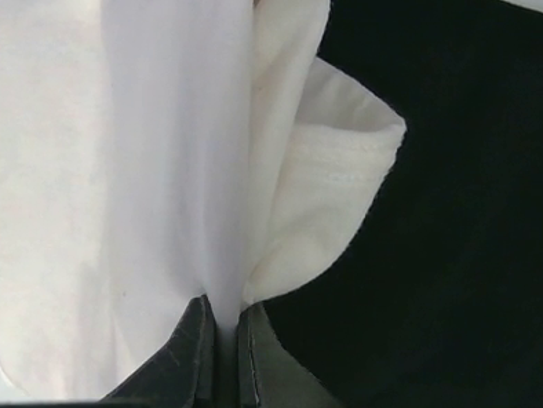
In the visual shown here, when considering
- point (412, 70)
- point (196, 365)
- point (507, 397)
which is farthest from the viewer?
point (507, 397)

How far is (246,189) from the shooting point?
0.406ft

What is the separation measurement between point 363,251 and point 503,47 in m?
0.108

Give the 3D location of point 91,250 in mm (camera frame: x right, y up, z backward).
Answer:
(-93, -24, -272)

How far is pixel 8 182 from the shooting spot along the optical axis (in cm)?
27.4

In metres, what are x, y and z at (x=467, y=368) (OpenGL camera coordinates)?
(0.103, -0.086, -0.285)

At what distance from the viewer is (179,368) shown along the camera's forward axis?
0.091 metres

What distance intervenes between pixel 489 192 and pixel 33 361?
25.9 cm

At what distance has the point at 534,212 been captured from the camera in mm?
266

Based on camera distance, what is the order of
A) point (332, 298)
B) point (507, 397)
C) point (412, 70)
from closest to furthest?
point (412, 70), point (332, 298), point (507, 397)

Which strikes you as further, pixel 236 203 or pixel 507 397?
pixel 507 397

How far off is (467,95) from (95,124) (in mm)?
172

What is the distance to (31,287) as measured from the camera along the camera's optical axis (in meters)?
0.285

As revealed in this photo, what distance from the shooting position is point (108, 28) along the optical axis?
0.808 feet

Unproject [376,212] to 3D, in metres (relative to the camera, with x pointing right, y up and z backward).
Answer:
(0.049, -0.005, -0.259)

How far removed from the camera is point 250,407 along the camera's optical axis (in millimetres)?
74

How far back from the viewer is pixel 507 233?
0.267 meters

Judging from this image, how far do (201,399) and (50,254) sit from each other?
227 millimetres

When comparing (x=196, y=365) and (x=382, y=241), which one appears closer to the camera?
(x=196, y=365)

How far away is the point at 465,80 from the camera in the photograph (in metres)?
0.248

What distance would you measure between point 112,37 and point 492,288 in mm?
217

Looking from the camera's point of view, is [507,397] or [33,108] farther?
[507,397]

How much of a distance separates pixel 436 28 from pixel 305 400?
21.0 centimetres
